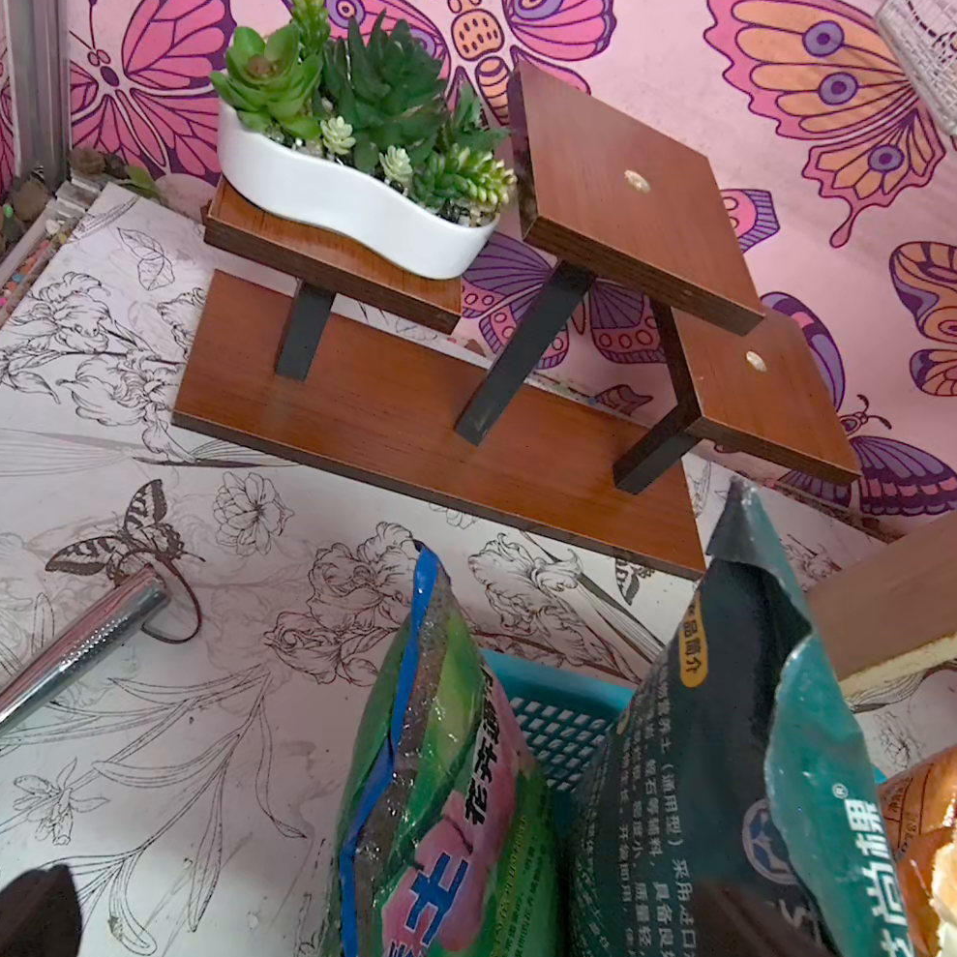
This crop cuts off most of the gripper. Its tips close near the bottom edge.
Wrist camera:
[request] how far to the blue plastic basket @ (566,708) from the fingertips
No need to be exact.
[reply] about 0.27 m
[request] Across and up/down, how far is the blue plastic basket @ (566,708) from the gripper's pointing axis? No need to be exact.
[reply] right by 0.10 m; down by 0.14 m
